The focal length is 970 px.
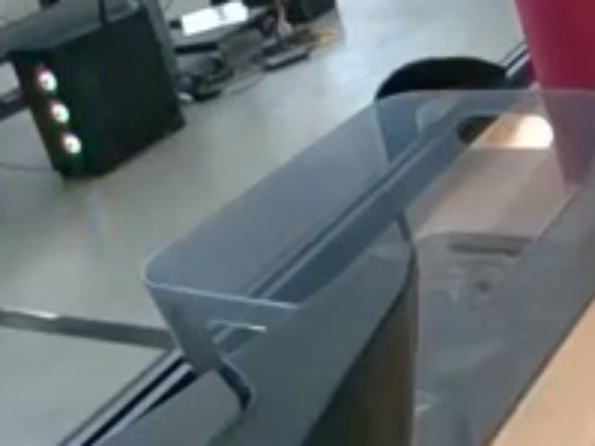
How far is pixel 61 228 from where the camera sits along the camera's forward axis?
3.230 metres

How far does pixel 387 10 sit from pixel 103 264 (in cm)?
228.2

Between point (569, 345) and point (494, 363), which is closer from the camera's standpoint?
point (494, 363)

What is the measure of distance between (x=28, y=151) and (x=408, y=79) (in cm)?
360.4

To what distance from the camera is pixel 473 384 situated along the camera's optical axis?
0.356m

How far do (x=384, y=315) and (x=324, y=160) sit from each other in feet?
1.306

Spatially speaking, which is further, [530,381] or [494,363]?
[530,381]

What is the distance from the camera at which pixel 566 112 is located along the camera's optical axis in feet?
1.509

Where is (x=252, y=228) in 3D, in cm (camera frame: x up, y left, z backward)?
(-0.2, 1.8, -44.6)

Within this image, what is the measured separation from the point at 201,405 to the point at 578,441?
31.2 centimetres

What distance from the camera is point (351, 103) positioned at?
353.6cm

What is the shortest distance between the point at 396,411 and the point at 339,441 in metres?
0.019

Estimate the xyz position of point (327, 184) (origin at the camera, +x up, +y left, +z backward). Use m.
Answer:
(0.019, -0.016, -0.484)

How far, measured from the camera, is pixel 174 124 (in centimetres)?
386.1

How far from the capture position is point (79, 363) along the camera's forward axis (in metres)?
2.386

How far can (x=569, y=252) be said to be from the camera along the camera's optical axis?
15.79 inches

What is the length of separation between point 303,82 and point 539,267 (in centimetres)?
361.6

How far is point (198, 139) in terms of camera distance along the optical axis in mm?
3680

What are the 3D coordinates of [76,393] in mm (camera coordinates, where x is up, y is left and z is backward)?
(-365, 463, -2274)

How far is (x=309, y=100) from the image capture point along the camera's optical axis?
146.32 inches
